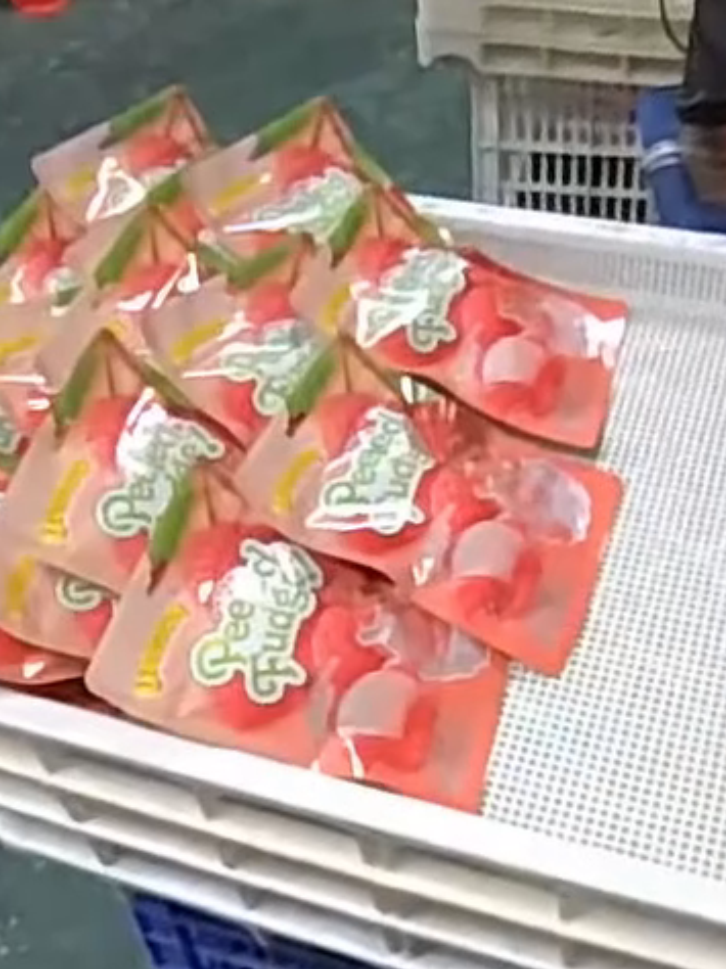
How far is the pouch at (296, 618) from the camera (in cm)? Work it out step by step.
Edges: (122, 593), (484, 791)
Real size ~ 22.9 cm
Apparent size = sqrt((484 - 122)**2 + (791 - 593)**2) = 413 px
Focal length ~ 1340 px
Distance = focal length * real size / apparent size = 1340 * 22.9 / 413 = 74.3 cm
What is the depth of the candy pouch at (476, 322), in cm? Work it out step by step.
Edges: (325, 240), (615, 375)
Real size ~ 21.6 cm
Apparent size = sqrt((615 - 325)**2 + (375 - 240)**2) = 320 px
Distance = focal length * real size / apparent size = 1340 * 21.6 / 320 = 90.5 cm
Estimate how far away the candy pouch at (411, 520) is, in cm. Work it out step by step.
Edges: (261, 431), (589, 610)
Real size ~ 22.5 cm
Apparent size = sqrt((589 - 261)**2 + (610 - 431)**2) = 374 px
Distance = focal length * real size / apparent size = 1340 * 22.5 / 374 = 80.6 cm
